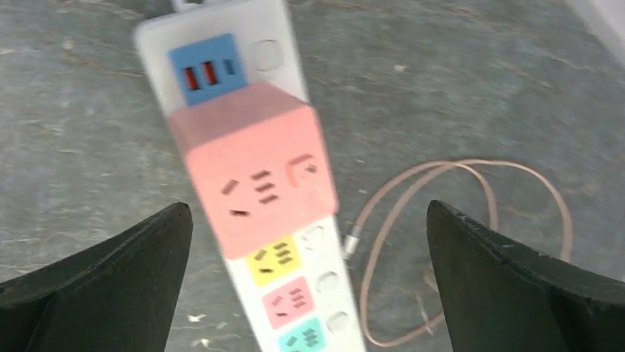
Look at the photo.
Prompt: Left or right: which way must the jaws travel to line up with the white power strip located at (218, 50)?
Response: Confirmed: left.

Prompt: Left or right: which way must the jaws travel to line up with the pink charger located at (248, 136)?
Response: Confirmed: left.

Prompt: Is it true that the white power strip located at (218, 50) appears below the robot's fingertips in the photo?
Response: No.

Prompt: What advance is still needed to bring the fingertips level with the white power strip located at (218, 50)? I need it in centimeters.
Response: Still 9.6cm.

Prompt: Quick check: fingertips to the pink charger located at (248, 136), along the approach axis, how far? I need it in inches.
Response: Something like 1.4in.

